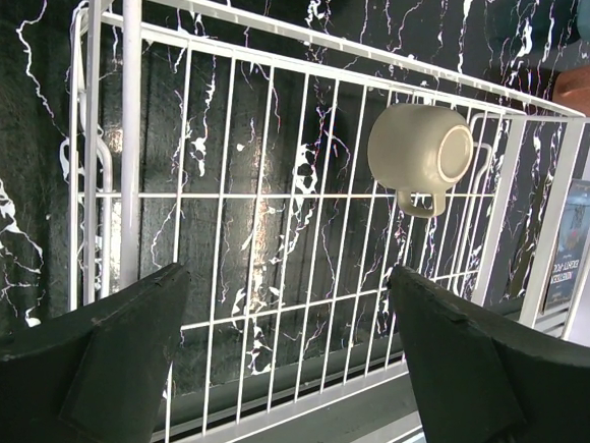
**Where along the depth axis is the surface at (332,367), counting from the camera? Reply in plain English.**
Roughly 0.403 meters from the viewpoint.

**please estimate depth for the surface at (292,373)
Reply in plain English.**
0.375 meters from the camera.

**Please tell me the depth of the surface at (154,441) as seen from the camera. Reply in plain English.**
I'd say 0.273 meters.

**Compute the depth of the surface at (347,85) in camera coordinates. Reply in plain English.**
Roughly 0.331 meters.

